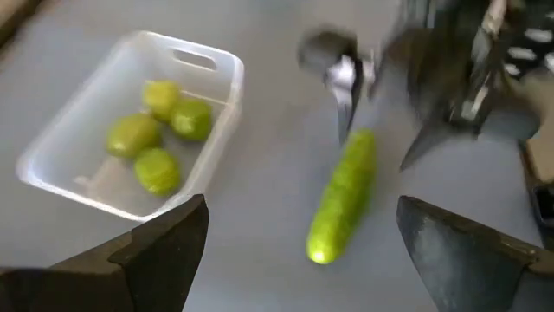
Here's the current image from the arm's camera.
From the camera's view, which side of the long green cucumber faces away from the small round yellow-green fruit @ (157, 165), right or left, so a sideways reach there won't hit the small round yellow-green fruit @ (157, 165)? Right
Measuring the long green cucumber's sideways offset from the gripper along the camera's left-to-right axis, is it negative or positive? Positive
